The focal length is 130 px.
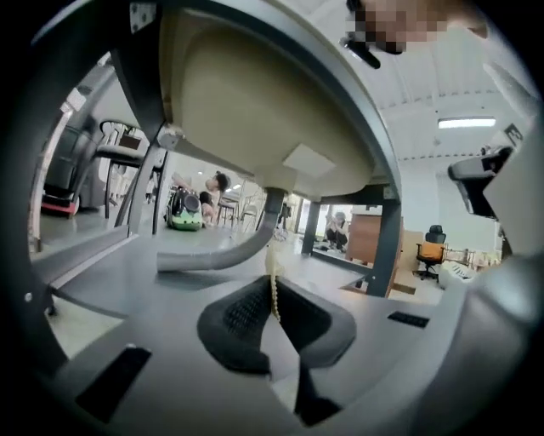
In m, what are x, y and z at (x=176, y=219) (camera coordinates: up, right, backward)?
(-0.028, -0.857, -0.999)

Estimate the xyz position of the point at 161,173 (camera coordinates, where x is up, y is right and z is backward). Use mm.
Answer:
(250, -641, -594)

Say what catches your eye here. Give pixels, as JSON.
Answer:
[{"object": "strut", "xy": [148, 183]}, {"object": "leg", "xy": [388, 238]}, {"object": "grey drain hose", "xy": [217, 255]}]

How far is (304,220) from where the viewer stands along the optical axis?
17.940 feet

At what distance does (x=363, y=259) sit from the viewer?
0.835 metres

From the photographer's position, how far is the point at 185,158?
15.778ft

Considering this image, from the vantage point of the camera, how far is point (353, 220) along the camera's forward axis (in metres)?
0.953

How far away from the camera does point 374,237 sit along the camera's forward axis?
811mm

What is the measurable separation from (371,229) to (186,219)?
5.064ft

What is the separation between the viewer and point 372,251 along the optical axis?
799 millimetres

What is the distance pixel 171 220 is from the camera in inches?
39.53

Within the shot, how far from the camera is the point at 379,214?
78.0 centimetres
